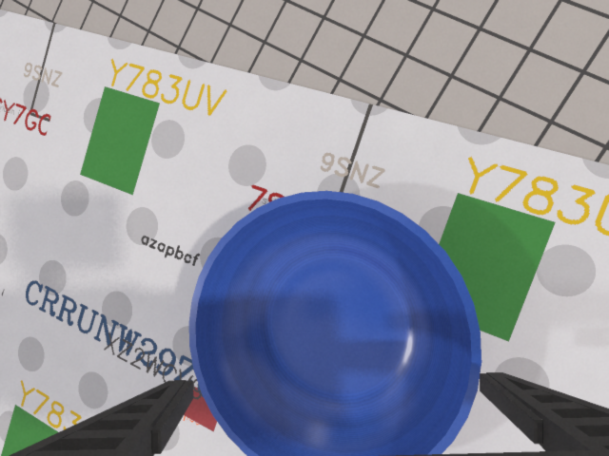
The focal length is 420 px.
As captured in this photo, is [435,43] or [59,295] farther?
[59,295]

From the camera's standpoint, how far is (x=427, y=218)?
0.542 ft

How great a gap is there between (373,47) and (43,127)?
0.589 feet

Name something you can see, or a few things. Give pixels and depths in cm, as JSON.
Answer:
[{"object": "bowl", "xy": [334, 332], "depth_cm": 17.2}]

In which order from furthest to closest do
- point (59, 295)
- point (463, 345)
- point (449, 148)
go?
point (59, 295)
point (449, 148)
point (463, 345)

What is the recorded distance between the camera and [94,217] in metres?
0.215

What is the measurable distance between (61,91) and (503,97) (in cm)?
21.7

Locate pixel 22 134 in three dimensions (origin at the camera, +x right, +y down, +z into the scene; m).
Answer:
(-0.156, -0.052, 0.230)

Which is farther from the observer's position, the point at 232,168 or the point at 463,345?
the point at 232,168

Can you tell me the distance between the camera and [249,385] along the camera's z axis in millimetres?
172

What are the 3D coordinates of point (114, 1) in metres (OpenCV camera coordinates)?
(-0.098, -0.117, 0.215)

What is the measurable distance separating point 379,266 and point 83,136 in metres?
0.167

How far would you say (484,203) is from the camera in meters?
0.159

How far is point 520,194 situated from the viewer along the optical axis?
15.5cm

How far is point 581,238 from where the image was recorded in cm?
14.9

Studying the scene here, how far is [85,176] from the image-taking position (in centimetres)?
21.7

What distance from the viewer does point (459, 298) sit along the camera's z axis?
13.6 cm

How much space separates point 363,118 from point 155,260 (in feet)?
0.391
